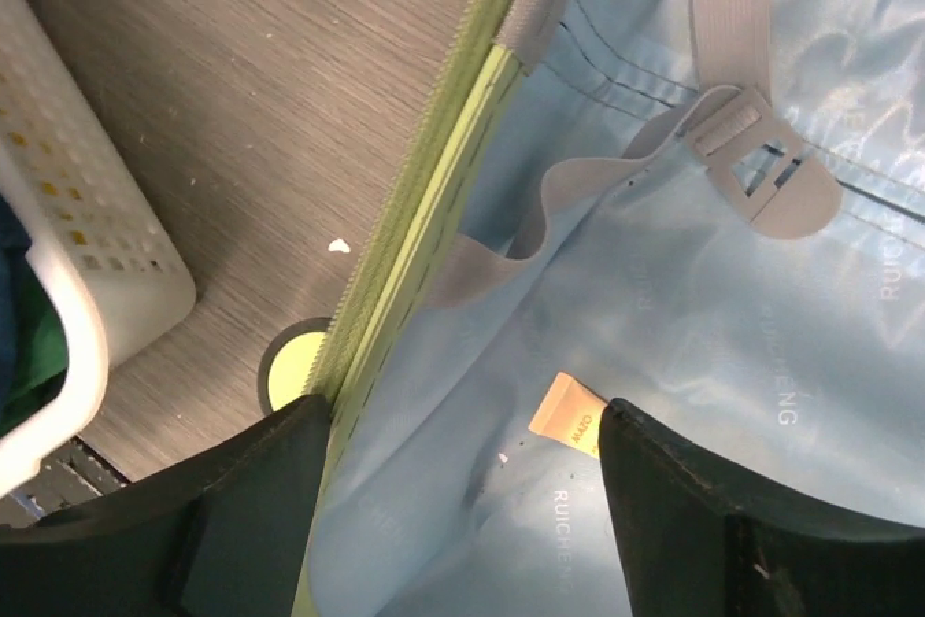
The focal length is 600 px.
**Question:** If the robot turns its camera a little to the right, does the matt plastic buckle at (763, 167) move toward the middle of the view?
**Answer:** yes

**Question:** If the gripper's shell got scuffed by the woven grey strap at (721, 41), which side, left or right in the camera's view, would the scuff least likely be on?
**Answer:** left

